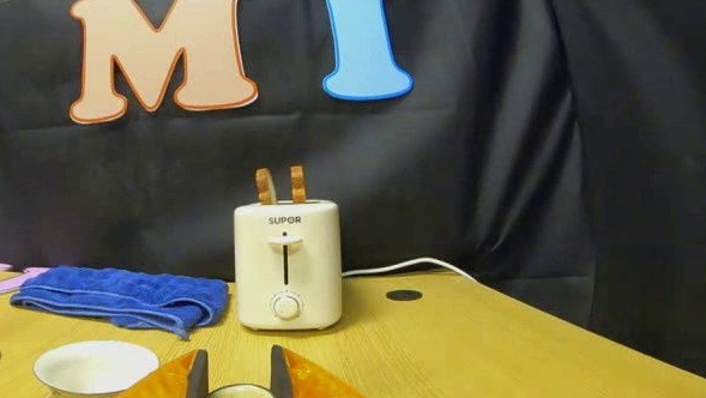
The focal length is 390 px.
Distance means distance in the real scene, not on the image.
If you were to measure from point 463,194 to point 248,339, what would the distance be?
20.86 inches

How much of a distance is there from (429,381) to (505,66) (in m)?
0.72

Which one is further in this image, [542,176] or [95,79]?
[542,176]

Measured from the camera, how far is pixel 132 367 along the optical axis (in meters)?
0.23

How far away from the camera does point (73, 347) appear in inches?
8.67

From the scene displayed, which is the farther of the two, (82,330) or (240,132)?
(240,132)

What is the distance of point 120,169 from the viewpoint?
66.2 centimetres

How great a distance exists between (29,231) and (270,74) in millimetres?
684

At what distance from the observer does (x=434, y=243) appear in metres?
0.78

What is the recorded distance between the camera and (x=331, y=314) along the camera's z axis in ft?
1.56

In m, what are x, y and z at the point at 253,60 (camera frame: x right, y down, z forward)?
(-0.180, -0.305, 0.677)

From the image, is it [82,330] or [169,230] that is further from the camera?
[169,230]

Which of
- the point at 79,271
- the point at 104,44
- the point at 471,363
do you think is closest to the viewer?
the point at 471,363

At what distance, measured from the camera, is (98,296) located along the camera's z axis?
464mm

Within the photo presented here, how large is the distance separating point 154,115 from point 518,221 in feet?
2.62

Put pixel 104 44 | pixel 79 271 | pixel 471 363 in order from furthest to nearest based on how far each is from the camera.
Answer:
pixel 104 44, pixel 79 271, pixel 471 363

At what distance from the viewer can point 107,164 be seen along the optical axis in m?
0.66

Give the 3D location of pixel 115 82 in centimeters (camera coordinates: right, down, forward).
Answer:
(-47.0, -27.6, 63.4)

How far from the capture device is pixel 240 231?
47.5cm

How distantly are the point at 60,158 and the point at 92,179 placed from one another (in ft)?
0.33

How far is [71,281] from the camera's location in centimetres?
49.1

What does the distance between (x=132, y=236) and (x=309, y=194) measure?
38.2 centimetres

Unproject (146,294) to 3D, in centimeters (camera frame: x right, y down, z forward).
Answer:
(-30.2, 17.0, 49.9)
